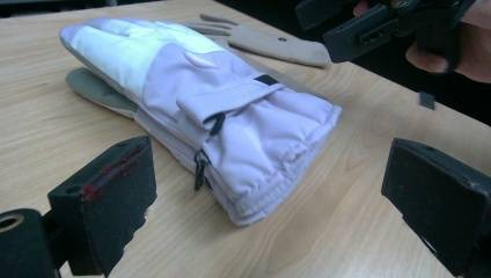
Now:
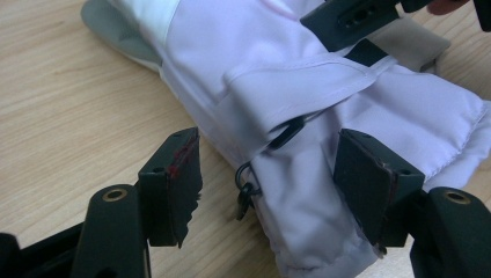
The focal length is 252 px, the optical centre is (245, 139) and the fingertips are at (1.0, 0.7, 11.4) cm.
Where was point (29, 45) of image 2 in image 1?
[17, 100]
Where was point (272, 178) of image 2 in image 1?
[213, 151]
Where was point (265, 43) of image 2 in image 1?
[202, 84]
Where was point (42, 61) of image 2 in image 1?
[30, 112]
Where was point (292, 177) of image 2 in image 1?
[223, 147]
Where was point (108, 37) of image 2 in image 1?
[91, 94]
